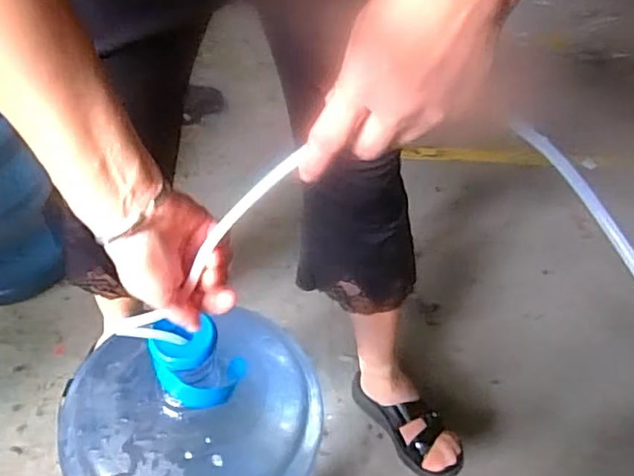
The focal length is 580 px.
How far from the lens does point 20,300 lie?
1064 mm

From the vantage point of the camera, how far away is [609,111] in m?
2.069

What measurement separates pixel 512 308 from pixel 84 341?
0.808 meters

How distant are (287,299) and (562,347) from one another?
528 millimetres

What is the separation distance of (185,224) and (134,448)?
23.1cm

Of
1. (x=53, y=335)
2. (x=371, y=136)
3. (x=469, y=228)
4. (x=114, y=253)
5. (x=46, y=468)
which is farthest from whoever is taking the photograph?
(x=469, y=228)

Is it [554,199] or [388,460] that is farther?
[554,199]

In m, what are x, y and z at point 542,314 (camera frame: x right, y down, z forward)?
(0.440, 0.149, 1.132)

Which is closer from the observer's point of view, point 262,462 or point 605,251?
point 262,462

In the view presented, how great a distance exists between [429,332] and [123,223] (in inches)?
31.45

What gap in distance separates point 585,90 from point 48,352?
6.425 ft

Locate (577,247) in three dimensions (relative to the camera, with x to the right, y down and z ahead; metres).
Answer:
(0.523, 0.019, 1.163)

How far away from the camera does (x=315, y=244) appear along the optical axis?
0.780 metres

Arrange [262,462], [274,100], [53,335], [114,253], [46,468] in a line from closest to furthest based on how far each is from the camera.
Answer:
[114,253], [262,462], [46,468], [53,335], [274,100]

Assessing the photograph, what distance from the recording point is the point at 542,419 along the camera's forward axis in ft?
3.317

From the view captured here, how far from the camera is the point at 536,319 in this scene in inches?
44.46

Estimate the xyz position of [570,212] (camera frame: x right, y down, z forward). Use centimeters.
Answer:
(52.0, -5.3, 118.7)

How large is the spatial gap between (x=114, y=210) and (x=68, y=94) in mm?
80

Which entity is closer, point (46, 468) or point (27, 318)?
point (46, 468)

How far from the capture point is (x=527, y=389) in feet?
3.441

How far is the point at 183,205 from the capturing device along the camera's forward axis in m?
0.432

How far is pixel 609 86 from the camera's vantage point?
208.7 cm

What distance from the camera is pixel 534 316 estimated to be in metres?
1.134
